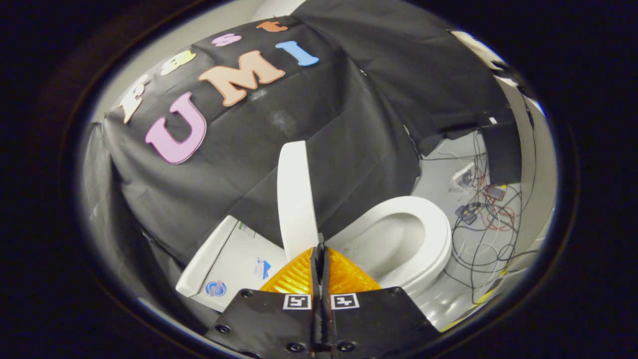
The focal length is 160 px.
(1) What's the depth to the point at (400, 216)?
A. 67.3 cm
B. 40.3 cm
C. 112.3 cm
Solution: B.
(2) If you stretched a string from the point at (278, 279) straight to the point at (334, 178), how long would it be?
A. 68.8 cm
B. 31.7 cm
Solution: A.
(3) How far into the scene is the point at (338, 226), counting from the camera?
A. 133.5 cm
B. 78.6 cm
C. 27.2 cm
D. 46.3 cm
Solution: B.
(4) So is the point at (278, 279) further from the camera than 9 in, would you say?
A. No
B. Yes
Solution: A.
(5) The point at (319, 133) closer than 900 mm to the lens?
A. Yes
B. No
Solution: A.
